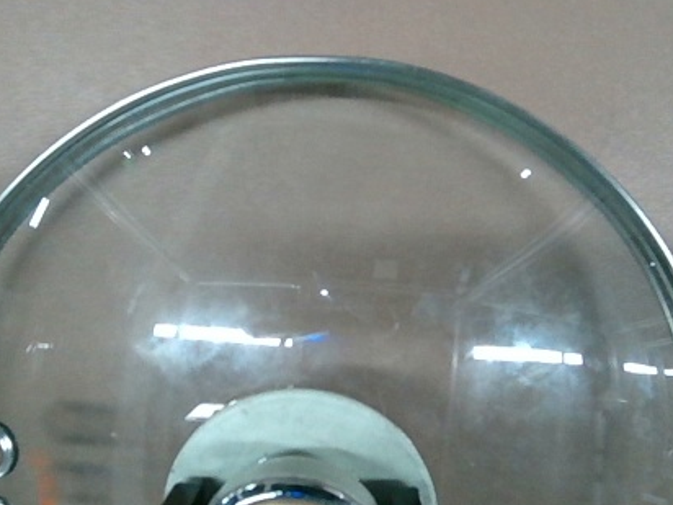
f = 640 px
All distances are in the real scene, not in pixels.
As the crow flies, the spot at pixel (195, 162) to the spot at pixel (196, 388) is 66 mm.
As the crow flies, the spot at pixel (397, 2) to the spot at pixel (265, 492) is 148 mm.
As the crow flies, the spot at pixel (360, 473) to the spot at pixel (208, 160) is 96 mm.
